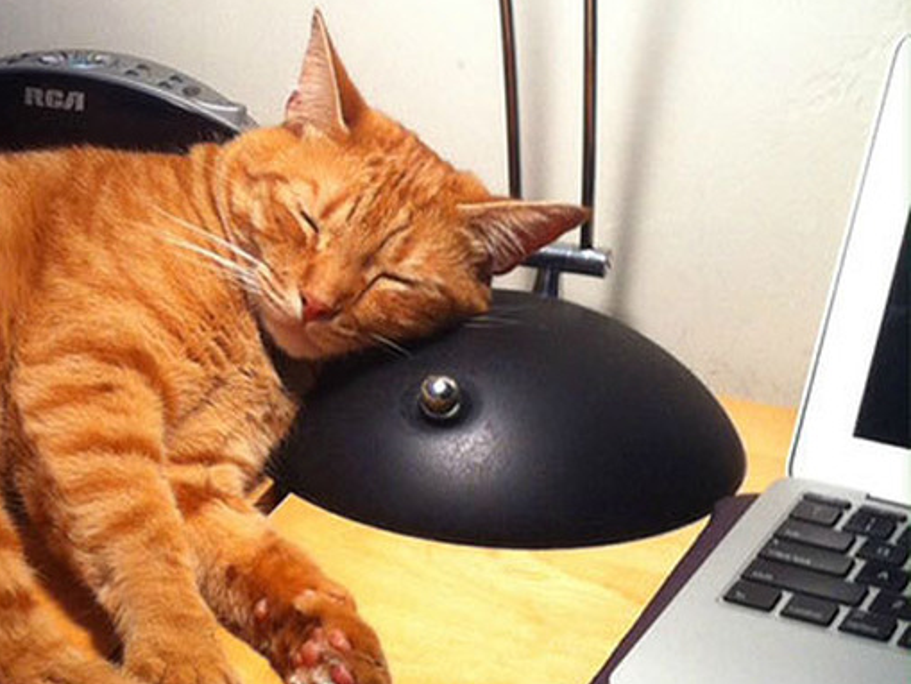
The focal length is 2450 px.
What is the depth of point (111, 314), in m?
0.990
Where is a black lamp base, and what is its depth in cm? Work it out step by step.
Pixel: (519, 436)
Opposite edges: (281, 446), (732, 432)
Size in pixels = √((732 − 281)² + (446 − 432)²) = 451 px
True size ≈ 17.0 cm
Depth = focal length × true size ÷ size in pixels = 2450 × 17.0 ÷ 451 = 92.4 cm
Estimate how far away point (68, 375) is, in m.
0.963
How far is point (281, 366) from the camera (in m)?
1.001
